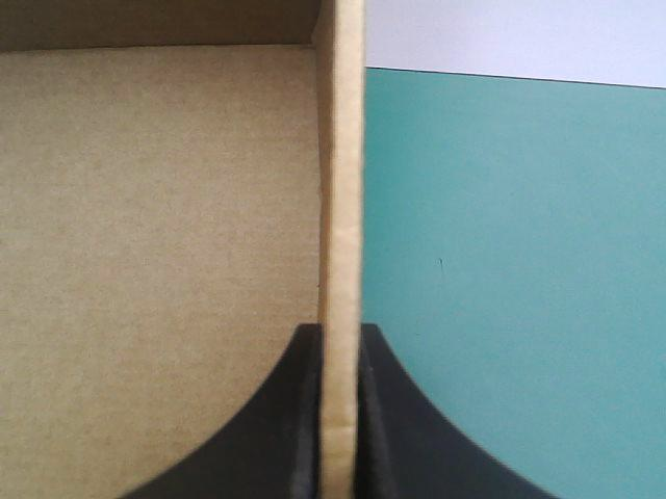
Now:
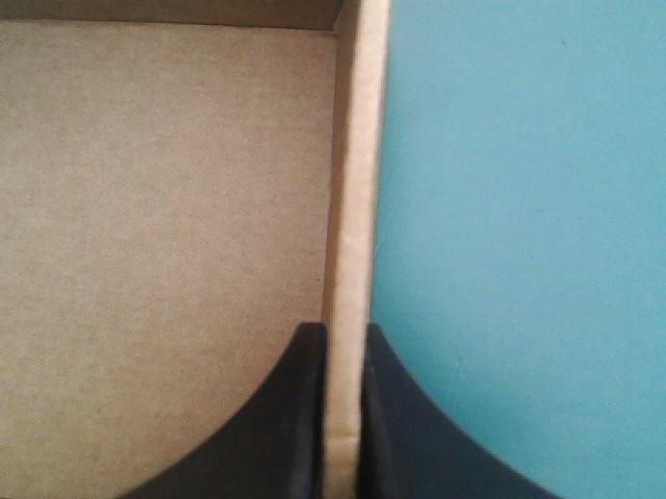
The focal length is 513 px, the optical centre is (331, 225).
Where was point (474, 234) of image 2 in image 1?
hidden
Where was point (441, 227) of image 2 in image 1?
hidden
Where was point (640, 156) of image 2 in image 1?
[462, 316]
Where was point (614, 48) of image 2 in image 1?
[459, 267]
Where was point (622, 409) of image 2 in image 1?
hidden
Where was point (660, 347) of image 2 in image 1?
[457, 404]
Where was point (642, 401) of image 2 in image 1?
hidden
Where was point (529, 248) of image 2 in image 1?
[405, 351]
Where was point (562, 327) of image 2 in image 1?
hidden
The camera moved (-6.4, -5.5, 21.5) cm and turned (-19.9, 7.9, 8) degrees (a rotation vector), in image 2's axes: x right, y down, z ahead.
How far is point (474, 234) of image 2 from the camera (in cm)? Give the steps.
Match in image 1: hidden, so can't triangulate
Depth by eye ≈ 17.8 cm
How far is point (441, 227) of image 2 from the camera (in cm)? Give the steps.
Match in image 1: hidden, so can't triangulate
Depth by eye ≈ 18.0 cm
